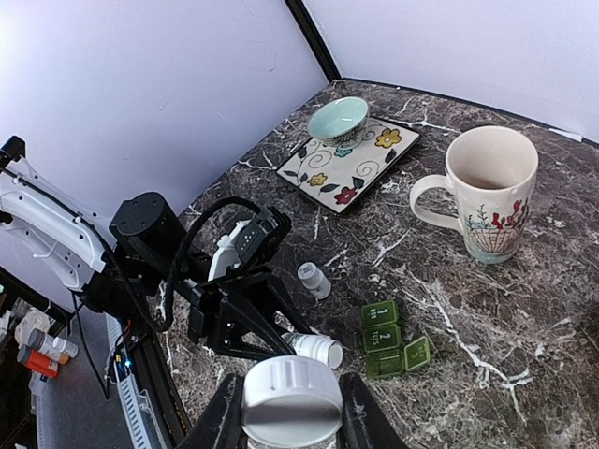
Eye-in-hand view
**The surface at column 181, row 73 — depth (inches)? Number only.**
25.7

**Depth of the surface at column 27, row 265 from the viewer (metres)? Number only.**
0.619

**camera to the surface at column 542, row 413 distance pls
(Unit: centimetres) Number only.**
20.5

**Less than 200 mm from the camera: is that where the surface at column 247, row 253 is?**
No.

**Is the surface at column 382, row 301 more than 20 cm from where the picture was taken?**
Yes.

